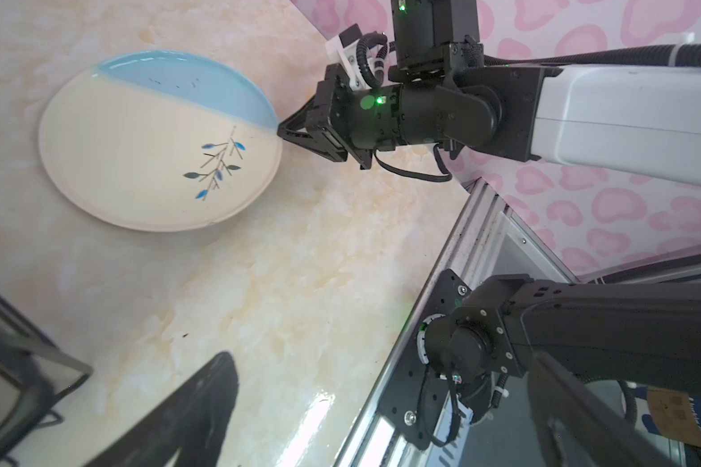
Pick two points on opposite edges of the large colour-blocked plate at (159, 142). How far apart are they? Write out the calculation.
Physical span ≈ 20.5 cm
Edges: (160, 50), (160, 231)
Span in the image = 231 - 50 = 181 px
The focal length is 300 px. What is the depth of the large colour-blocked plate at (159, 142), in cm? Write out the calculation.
Depth = focal length × physical span / span in the image = 300 × 20.5 / 181 = 34.0 cm
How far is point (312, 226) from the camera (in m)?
0.372
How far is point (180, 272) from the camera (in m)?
0.288
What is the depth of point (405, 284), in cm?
40.7
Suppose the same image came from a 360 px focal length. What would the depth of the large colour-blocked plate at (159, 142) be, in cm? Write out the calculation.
Depth = focal length × physical span / span in the image = 360 × 20.5 / 181 = 40.8 cm
